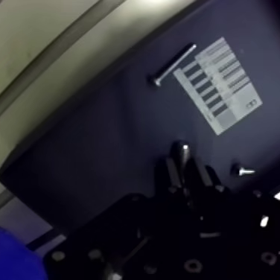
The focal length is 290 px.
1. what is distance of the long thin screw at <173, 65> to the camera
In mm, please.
151 mm.
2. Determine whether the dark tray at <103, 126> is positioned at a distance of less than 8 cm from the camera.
Nope.
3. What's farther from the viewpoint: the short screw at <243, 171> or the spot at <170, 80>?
The short screw at <243, 171>.
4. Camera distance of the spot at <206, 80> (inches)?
6.3 in.
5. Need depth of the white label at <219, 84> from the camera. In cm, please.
16.0 cm.
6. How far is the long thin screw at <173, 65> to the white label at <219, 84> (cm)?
3.0 cm.
